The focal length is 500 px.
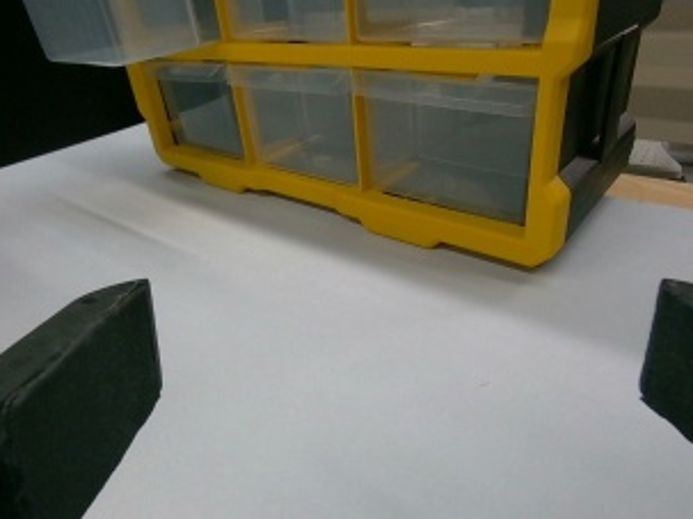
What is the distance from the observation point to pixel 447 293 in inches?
10.76

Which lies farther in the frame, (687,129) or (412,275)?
(687,129)

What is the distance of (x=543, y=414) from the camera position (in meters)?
0.196

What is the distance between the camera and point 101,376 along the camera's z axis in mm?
76

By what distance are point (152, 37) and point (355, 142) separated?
0.508ft

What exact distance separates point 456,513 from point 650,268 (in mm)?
188

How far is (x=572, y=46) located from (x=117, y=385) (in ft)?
0.716

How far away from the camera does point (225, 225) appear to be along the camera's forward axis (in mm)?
380

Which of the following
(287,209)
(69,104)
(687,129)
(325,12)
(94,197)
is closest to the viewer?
(325,12)

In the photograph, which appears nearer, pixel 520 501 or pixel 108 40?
pixel 520 501

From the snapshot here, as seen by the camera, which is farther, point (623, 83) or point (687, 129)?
point (687, 129)

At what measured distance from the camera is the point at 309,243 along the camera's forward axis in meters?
0.340

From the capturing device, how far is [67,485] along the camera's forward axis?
0.223 ft

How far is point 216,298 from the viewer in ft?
0.970

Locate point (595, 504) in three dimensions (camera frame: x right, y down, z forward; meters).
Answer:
(0.083, 0.082, 0.163)

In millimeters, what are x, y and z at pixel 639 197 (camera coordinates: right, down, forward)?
(208, -44, 348)

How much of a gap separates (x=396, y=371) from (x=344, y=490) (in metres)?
0.063

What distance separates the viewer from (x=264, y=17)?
34.1 centimetres

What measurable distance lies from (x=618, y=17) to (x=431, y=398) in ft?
0.667

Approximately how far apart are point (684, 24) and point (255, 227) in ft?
3.571

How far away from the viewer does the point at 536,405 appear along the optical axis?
0.201 m

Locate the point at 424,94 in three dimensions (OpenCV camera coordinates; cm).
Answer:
(4.2, -8.9, 26.9)

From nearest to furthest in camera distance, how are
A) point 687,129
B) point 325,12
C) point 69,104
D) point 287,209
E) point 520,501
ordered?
1. point 520,501
2. point 325,12
3. point 287,209
4. point 687,129
5. point 69,104
